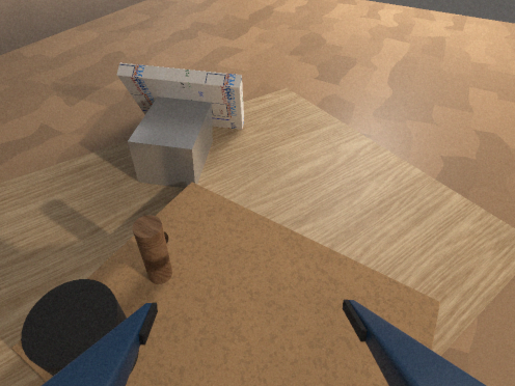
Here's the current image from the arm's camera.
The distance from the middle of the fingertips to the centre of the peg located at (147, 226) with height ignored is 8.0 centimetres.
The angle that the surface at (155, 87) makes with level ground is 59°.
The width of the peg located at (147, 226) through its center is 1.7 centimetres.
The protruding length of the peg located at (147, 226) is 5.3 centimetres.
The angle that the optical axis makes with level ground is 45°.
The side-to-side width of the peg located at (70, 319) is 4.1 centimetres.
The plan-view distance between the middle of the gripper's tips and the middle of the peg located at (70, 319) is 8.1 centimetres.
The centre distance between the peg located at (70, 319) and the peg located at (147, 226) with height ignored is 5.9 centimetres.
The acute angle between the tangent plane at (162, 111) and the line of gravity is 90°.
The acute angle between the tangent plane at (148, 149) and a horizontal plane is 89°.
